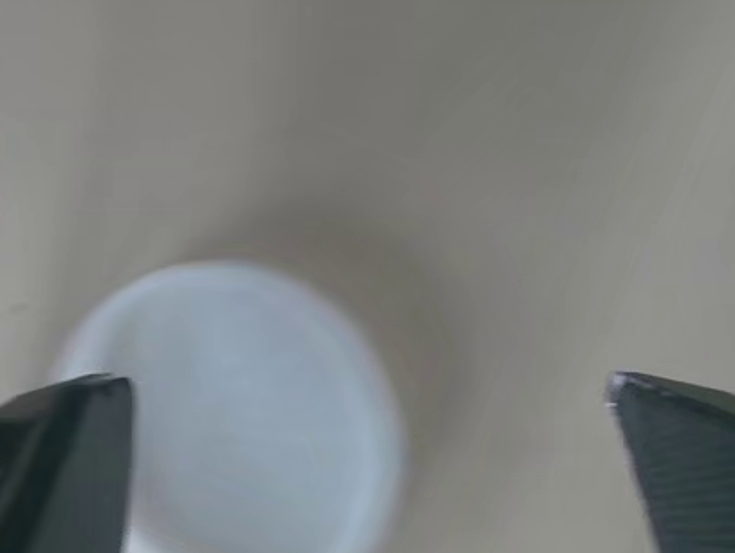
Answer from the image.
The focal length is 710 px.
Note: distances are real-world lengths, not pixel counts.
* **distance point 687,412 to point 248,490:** 9 cm
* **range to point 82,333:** 15 cm
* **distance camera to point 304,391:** 14 cm
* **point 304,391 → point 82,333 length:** 5 cm
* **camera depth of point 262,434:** 14 cm
